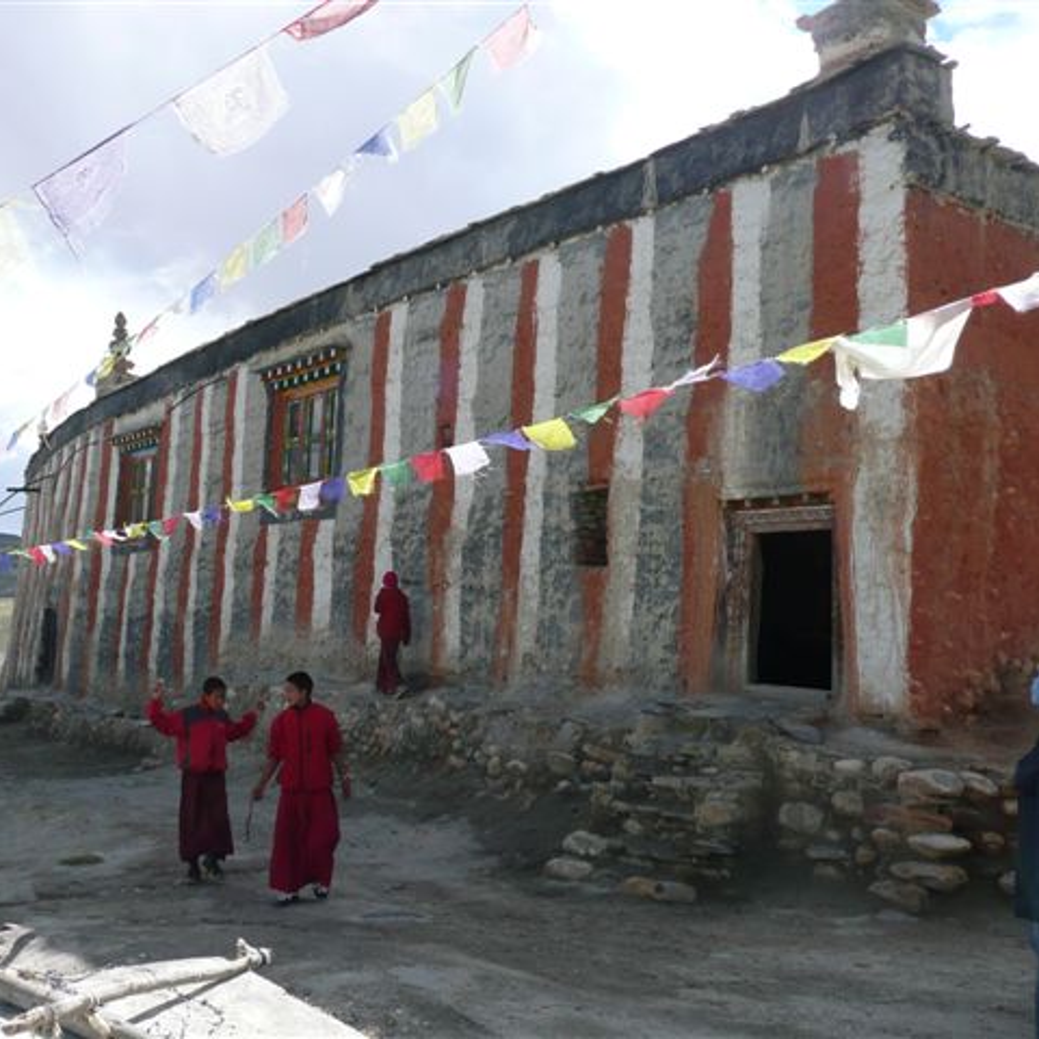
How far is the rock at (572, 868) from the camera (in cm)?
679.7
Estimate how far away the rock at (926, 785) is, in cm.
585.5
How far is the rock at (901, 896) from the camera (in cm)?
575.4
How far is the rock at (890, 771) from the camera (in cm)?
608.6
